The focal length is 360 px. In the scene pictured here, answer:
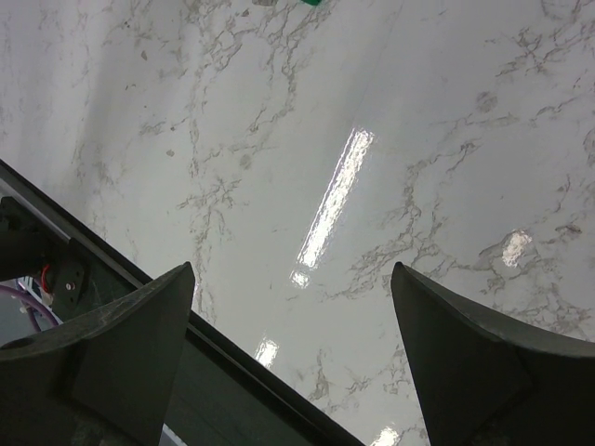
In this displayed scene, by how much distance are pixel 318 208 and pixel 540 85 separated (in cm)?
17.0

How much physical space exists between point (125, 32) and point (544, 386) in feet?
1.47

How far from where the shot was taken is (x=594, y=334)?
224mm

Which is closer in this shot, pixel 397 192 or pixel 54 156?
pixel 397 192

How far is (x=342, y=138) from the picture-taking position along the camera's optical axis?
284 millimetres

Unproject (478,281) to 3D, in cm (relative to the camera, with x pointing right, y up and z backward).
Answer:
(12.7, -4.0, -25.1)

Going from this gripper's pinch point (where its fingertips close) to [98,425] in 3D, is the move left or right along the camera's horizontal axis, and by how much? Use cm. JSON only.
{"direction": "left", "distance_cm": 4.1}

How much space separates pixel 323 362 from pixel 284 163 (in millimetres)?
175

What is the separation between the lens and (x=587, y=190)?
0.713ft

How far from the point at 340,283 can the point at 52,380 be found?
9.82 inches

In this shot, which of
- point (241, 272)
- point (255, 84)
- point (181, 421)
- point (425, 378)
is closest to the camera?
point (425, 378)

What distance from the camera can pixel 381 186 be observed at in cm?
27.4

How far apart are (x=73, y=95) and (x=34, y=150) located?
4.41 inches

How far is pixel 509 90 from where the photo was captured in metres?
0.23

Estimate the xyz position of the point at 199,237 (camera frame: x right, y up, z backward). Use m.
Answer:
(-0.096, -0.013, -0.364)

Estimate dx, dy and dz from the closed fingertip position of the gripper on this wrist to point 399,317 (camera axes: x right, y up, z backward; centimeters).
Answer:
(4.2, -1.5, 0.9)

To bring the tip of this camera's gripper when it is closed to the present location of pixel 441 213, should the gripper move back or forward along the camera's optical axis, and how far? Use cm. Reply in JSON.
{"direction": "forward", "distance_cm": 10.8}

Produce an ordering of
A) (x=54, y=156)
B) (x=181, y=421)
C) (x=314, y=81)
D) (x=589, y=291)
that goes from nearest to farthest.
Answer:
(x=589, y=291), (x=314, y=81), (x=181, y=421), (x=54, y=156)

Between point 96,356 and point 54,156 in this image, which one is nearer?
point 96,356

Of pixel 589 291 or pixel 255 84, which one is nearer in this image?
pixel 589 291

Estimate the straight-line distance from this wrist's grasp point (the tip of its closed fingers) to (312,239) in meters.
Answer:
0.16

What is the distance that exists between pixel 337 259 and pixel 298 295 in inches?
1.98

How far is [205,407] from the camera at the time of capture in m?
0.38

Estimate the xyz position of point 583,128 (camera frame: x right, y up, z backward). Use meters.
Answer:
(0.172, 0.057, -0.215)

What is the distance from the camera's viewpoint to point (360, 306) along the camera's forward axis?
0.29 metres

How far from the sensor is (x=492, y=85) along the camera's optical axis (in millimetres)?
234

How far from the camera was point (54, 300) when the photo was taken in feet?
1.59
